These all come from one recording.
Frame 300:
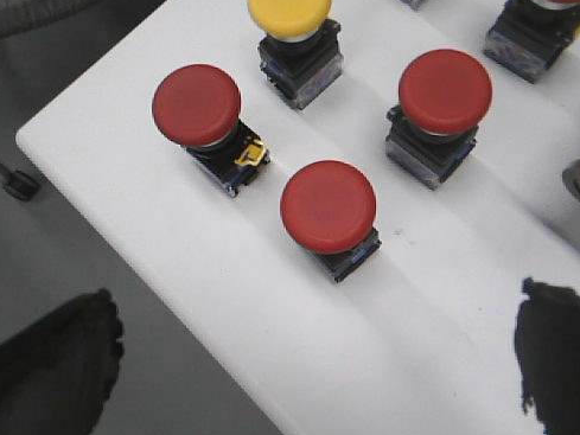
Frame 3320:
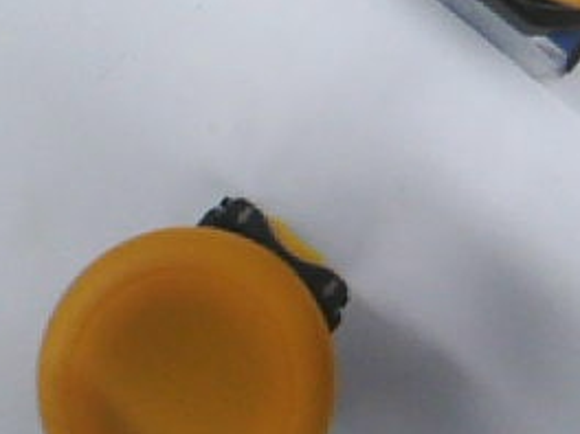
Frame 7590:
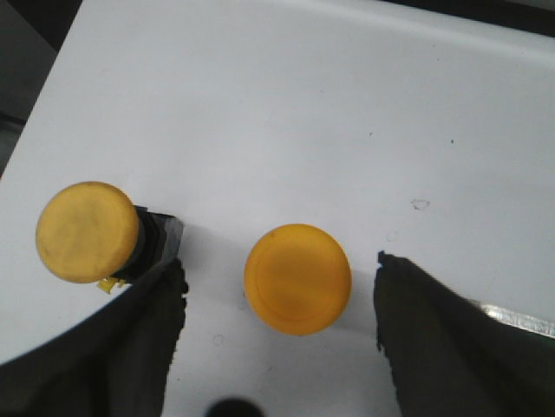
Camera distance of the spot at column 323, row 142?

9.5 inches

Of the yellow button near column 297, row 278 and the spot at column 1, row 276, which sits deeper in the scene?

The spot at column 1, row 276

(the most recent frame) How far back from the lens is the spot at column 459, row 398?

3.0 inches

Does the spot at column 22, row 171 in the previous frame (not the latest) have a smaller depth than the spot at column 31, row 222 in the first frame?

Yep

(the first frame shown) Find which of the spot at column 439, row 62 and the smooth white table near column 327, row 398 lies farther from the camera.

The smooth white table near column 327, row 398

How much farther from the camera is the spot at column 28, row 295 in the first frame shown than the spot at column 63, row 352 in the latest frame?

40.8 inches

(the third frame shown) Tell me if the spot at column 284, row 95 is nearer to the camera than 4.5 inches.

Nope

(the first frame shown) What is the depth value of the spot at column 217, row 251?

12.0 inches

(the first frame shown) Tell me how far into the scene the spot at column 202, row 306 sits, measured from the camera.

11.7 inches

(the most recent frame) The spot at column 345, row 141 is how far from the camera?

9.5 inches

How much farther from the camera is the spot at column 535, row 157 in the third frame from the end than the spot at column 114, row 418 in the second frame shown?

6.3 inches

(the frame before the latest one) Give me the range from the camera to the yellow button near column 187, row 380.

5.4 inches

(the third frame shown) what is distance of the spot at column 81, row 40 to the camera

10.6 inches

